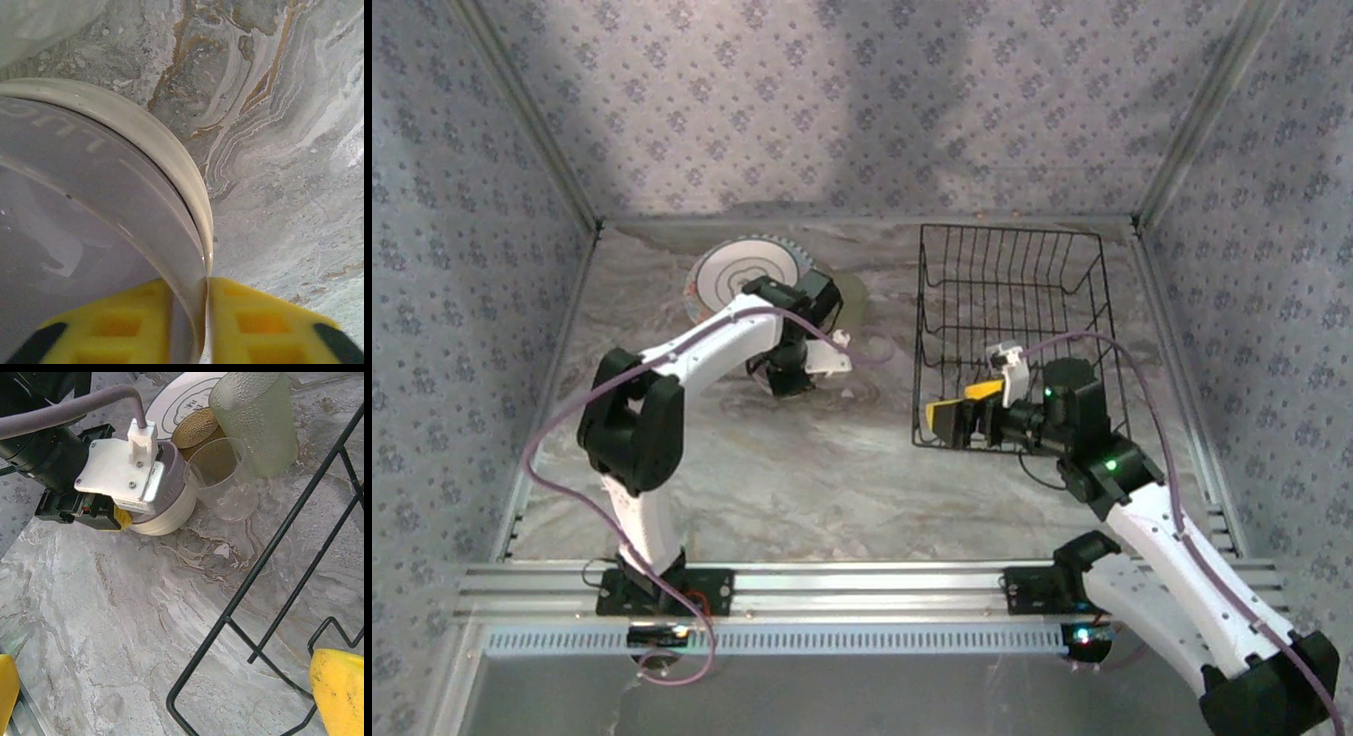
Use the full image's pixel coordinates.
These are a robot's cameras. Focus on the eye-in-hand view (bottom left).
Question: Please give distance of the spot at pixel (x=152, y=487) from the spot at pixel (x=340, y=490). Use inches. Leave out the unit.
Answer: 8.2

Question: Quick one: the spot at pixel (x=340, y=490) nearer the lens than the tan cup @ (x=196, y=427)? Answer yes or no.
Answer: Yes.

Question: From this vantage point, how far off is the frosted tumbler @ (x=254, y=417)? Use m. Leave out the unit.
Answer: 0.303

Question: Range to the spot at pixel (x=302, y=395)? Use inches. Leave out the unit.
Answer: 16.8

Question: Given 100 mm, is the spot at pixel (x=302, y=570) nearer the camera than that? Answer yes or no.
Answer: No.

